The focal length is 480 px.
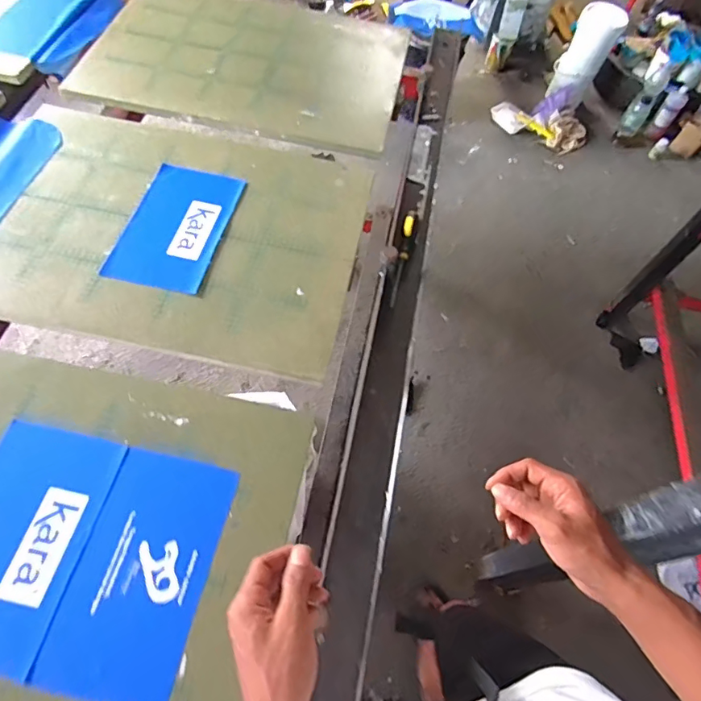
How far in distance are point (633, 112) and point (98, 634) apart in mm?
2523

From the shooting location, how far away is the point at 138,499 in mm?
583

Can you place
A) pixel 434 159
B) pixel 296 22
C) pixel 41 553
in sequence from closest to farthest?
1. pixel 41 553
2. pixel 434 159
3. pixel 296 22

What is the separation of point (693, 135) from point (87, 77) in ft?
7.610

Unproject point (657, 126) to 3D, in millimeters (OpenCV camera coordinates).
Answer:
(1342, -979, 2082)

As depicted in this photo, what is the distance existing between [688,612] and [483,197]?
1780mm

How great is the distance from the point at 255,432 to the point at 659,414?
1.535 m

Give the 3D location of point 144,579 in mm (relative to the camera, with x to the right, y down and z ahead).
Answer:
(-235, 261, 542)

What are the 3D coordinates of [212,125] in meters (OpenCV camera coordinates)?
(-0.269, -0.439, 0.926)

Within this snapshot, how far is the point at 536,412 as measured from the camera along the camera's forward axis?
1.594m

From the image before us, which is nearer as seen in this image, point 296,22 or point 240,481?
point 240,481

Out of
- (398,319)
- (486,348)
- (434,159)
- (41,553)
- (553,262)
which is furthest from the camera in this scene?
(553,262)

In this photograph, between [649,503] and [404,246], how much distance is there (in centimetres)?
51.9

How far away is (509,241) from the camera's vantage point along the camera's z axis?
187.6 centimetres

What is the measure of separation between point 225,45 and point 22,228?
0.609 meters

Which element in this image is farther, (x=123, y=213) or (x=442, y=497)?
(x=442, y=497)

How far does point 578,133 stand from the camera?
2150mm

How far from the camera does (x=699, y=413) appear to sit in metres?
1.549

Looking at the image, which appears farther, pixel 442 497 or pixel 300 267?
pixel 442 497

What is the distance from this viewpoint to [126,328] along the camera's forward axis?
0.685 meters

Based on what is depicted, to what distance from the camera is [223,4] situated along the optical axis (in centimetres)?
115.1

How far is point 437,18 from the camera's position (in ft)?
6.236

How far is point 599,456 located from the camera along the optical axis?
1.534m
